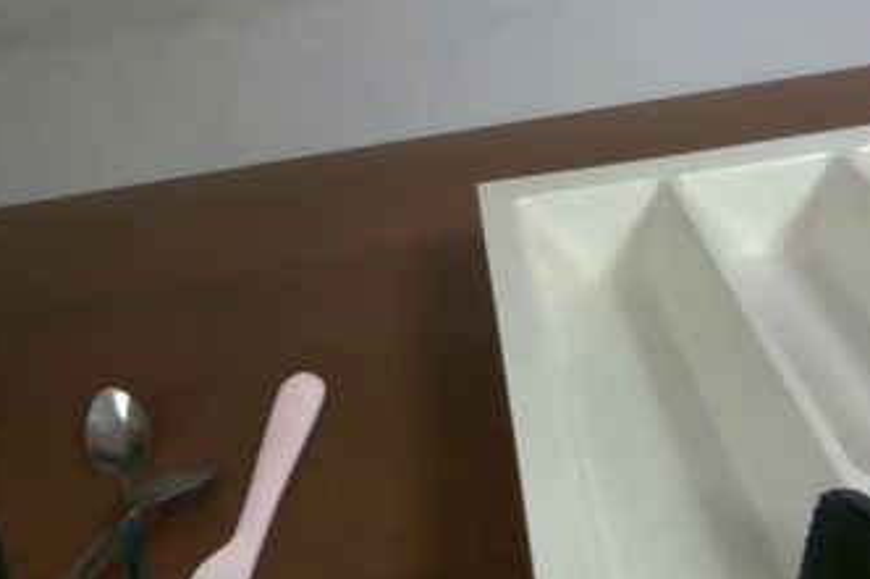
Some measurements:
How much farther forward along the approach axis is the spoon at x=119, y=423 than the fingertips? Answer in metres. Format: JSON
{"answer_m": 0.225}

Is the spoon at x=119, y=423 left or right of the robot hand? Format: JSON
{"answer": "left"}

